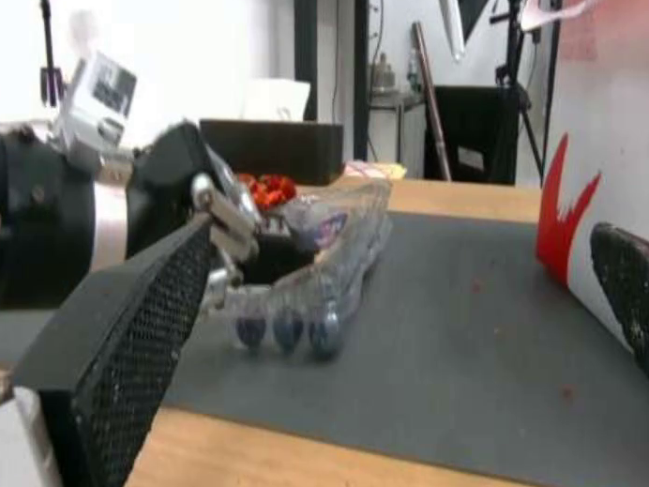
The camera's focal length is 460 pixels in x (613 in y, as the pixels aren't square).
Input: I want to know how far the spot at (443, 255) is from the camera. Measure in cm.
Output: Approximately 45.7 centimeters
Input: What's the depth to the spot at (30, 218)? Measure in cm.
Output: Approximately 16.7 centimeters
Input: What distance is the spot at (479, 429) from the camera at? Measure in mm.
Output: Approximately 231 millimeters
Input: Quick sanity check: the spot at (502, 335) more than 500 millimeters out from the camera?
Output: No
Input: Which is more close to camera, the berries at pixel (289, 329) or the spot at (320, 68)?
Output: The berries at pixel (289, 329)
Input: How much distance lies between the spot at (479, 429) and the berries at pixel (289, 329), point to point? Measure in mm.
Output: Approximately 118 millimeters
